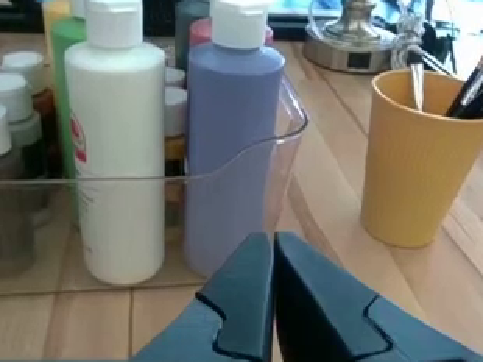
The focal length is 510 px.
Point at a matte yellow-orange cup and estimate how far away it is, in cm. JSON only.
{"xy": [426, 145], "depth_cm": 30.2}
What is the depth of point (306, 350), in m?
0.080
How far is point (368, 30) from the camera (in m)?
0.655
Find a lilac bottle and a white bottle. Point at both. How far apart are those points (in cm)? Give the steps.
Lilac bottle: pixel (234, 66), depth ≈ 24.3 cm
White bottle: pixel (114, 64), depth ≈ 22.9 cm
Gap in the image plane ≈ 5.5 cm
Depth gap = 24.3 - 22.9 = 1.4 cm
Total distance = √(gap in the image plane² + depth gap²) = √(5.5² + 1.4²) = 5.7 cm
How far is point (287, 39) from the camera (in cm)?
75.3
